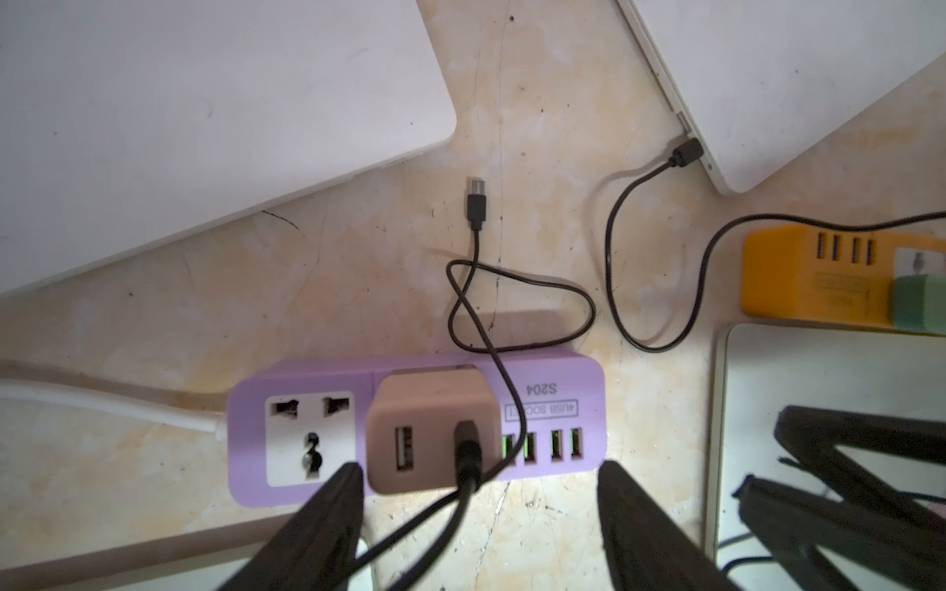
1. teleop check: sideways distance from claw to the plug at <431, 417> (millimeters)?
I'd say 13 mm left.
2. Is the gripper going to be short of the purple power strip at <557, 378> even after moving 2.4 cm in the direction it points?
yes
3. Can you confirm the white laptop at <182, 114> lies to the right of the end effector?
no
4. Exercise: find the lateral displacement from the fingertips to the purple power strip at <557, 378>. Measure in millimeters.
I'd say 36 mm right.
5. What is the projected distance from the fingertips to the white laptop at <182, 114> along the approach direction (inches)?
The white laptop at <182, 114>: 3.7 in.
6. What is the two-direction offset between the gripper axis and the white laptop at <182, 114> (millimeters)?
It's 124 mm left and 88 mm up.
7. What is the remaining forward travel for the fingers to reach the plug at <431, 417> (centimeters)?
Estimated 0.7 cm.
